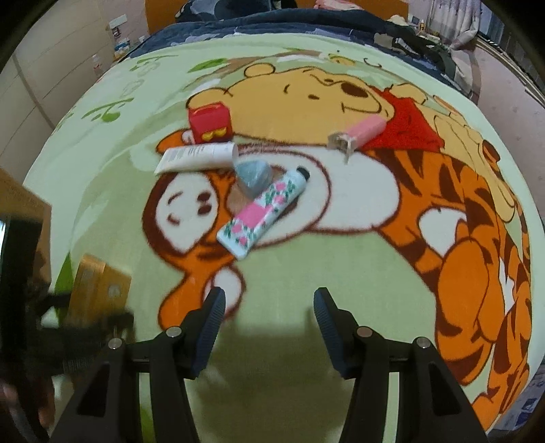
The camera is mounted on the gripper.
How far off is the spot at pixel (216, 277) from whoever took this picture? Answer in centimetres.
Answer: I'd say 17.7 cm.
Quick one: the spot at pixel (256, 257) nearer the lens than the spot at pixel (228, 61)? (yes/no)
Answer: Yes
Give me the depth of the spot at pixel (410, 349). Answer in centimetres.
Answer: The depth is 6.7 cm.
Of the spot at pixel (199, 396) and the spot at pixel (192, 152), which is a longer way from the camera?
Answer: The spot at pixel (192, 152) is deeper.
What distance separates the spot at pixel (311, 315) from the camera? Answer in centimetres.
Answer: It's roughly 16.4 cm from the lens.
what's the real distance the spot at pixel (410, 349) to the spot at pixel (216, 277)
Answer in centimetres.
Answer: I get 15.6 cm.
